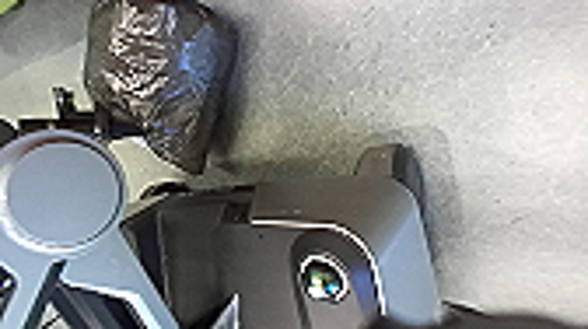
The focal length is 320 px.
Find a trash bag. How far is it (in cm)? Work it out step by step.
Pixel: (162, 43)
Edges: (90, 58), (218, 94)
Span in the image = √((218 − 90)² + (94 − 58)²) = 133 px
Actual span ≈ 22.8 cm
Distance from the camera = focal length × actual span / span in the image = 320 × 22.8 / 133 = 54.9 cm
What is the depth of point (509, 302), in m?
0.507
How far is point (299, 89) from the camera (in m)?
0.584
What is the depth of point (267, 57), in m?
0.596
